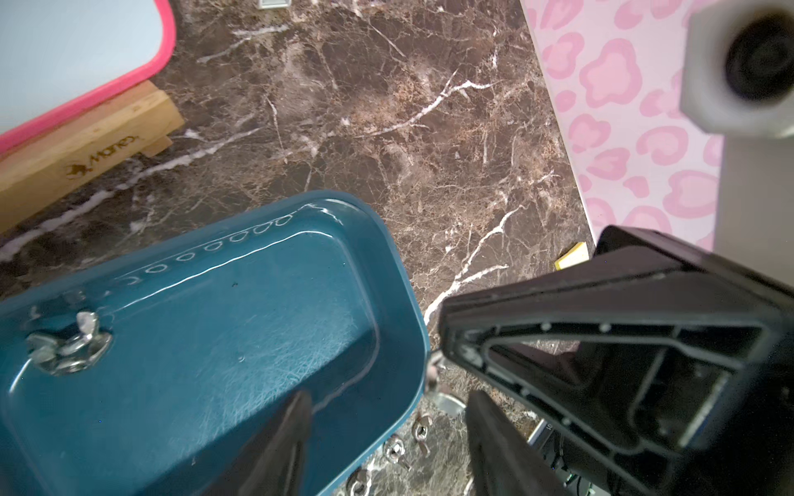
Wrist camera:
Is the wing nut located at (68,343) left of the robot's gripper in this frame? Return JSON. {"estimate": true}
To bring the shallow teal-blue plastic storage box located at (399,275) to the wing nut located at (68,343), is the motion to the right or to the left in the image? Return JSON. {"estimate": "left"}
